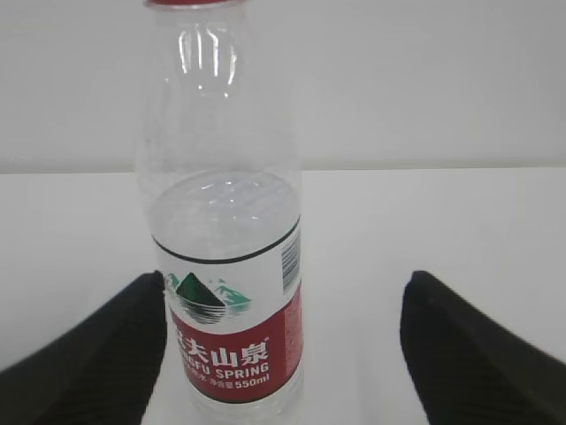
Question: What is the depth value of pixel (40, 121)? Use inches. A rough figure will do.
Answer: 17

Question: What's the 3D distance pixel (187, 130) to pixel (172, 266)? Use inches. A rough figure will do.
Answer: 12

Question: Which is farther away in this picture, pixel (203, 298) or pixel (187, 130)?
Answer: pixel (187, 130)

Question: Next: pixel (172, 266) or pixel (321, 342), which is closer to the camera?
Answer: pixel (172, 266)

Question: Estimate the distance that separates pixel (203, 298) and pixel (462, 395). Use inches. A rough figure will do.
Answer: 4

